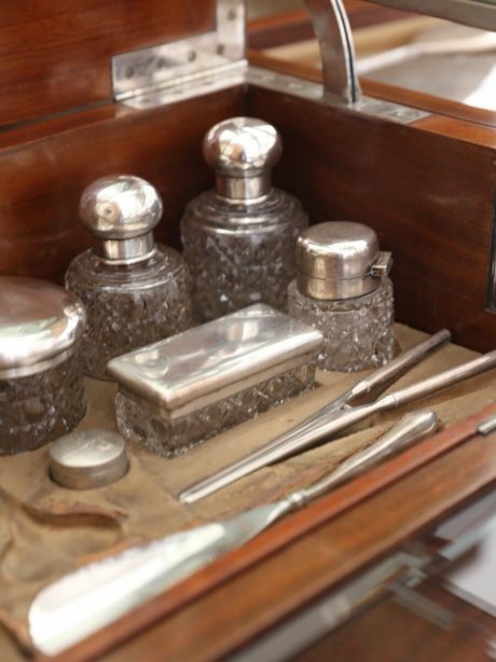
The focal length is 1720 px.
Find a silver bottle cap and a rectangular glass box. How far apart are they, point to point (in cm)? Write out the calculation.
Silver bottle cap: at (340, 261), depth ~ 87.6 cm
Rectangular glass box: at (212, 377), depth ~ 82.3 cm
Difference across the image ~ 8.6 cm
Depth difference = 87.6 - 82.3 = 5.3 cm
Total distance = sqrt(difference across the image**2 + depth difference**2) = sqrt(8.6**2 + 5.3**2) = 10.1 cm
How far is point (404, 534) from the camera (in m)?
0.72
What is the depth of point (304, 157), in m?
0.98
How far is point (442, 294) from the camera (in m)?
0.93
